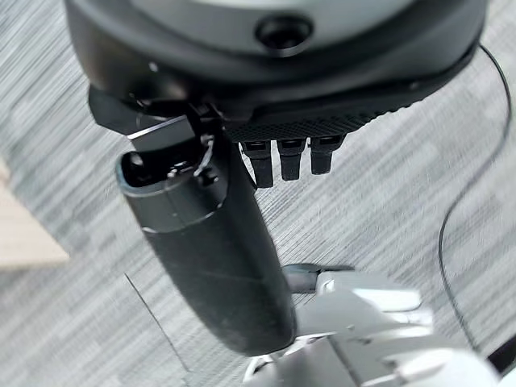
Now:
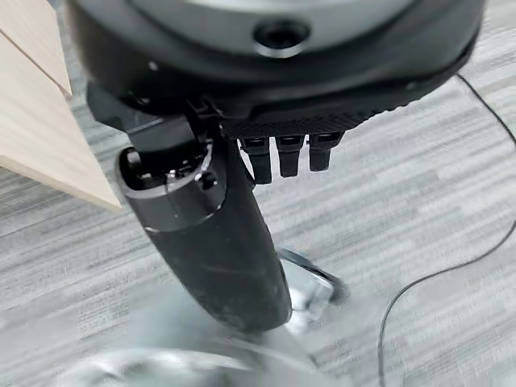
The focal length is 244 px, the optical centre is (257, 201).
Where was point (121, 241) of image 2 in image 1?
[86, 282]
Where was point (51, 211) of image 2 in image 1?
[30, 276]
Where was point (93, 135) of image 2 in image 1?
[37, 201]
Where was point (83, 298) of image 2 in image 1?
[76, 335]
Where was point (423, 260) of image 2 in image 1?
[336, 208]
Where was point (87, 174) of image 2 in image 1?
[24, 244]
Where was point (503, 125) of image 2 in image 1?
hidden
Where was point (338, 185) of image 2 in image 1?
hidden
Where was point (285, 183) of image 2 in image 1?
hidden
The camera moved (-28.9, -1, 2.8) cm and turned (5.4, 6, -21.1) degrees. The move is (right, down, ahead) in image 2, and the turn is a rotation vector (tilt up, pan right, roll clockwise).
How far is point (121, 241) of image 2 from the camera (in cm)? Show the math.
In image 1: (86, 282)
Lens distortion: small
With the camera's turn undone = (86, 282) rotated by (-5.4, -6, 21.1) degrees = (15, 235)
Shift in x = 15 - 121 = -106 px
Pixels from centre = 15 - 257 = -242 px
Depth = (focal length * move right - pixels from centre * move ahead) / shift = (244 * (-28.9) - (-242) * 2.8) / (-106) = (-7051.6 - (-677.6)) / (-106) = -6374 / (-106) = 60.1 cm
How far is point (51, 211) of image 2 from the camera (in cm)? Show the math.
In image 1: (30, 276)
Lens distortion: small
With the camera's turn undone = (30, 276) rotated by (-5.4, -6, 21.1) degrees = (-46, 207)
Shift in x = -46 - 51 = -97 px
Pixels from centre = -46 - 257 = -303 px
Depth = (focal length * move right - pixels from centre * move ahead) / shift = (244 * (-28.9) - (-303) * 2.8) / (-97) = (-7051.6 - (-848.4)) / (-97) = -6203.2 / (-97) = 64.0 cm
